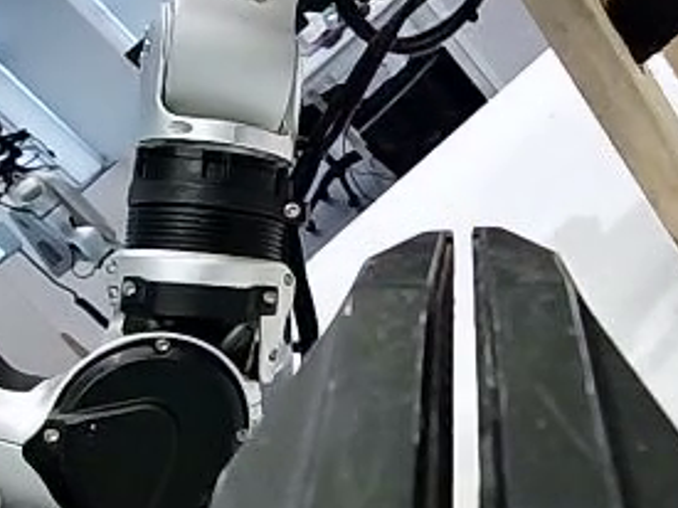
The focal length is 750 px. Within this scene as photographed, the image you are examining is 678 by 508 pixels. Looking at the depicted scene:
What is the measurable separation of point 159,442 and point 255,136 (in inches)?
5.00

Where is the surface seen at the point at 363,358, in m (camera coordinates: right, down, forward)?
(0.002, 0.009, 0.067)

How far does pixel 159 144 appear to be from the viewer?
0.329m

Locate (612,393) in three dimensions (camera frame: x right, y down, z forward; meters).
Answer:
(0.023, 0.012, 0.061)

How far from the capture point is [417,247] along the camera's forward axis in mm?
85

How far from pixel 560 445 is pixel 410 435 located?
0.012m

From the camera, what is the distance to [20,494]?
0.315m

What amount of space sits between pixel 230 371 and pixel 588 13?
19.2 cm

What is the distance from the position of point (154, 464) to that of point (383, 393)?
26.2 cm

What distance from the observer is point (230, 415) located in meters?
0.308

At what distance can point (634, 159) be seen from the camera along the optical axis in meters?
0.260

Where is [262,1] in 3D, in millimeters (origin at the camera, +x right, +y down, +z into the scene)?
(-31, -106, 317)

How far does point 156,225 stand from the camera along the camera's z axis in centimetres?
32.9

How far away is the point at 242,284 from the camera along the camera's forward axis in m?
0.326

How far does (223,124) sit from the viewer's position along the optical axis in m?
0.327

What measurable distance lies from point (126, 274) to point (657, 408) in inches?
11.48

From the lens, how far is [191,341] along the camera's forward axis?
303 mm
